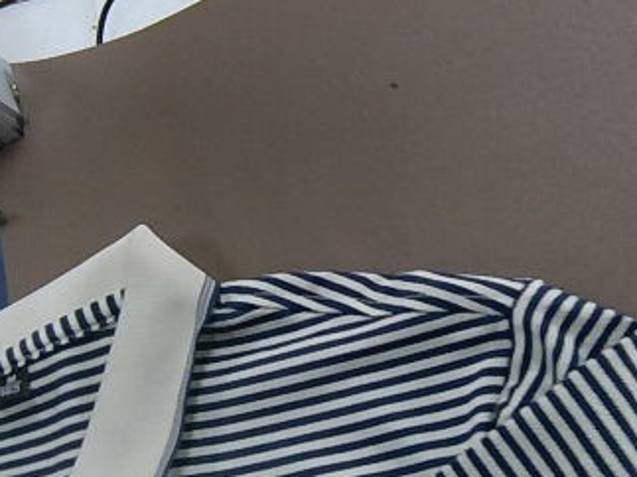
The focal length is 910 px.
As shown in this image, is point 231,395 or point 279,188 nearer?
point 231,395

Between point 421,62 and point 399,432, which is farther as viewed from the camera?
point 421,62

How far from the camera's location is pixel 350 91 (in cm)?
35.8

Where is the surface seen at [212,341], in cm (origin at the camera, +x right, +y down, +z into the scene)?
(-4.0, 3.9, 34.2)

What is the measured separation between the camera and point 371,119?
1.149 feet

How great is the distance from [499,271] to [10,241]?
0.211 meters

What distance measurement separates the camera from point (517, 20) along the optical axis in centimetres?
34.0

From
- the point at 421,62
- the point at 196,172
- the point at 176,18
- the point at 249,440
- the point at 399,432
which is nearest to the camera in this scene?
the point at 399,432

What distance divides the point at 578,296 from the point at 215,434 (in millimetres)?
137

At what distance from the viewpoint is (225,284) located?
1.137 feet

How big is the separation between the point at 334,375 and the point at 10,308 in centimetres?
14.5

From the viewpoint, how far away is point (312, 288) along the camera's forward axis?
0.331m

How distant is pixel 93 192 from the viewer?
388mm

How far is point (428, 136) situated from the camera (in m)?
0.339

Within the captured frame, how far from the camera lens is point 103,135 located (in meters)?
0.394

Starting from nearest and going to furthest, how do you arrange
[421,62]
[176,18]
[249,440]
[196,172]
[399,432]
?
[399,432] < [249,440] < [421,62] < [196,172] < [176,18]

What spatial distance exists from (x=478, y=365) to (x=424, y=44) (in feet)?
0.419

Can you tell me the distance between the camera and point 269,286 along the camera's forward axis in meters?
0.335

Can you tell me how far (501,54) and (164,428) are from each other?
18.4 cm

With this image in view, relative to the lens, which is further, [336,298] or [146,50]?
[146,50]

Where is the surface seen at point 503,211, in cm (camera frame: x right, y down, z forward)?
(6.5, -0.9, 31.9)

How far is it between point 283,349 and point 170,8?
0.938 ft

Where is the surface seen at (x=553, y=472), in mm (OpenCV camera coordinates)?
(72, 72, 273)
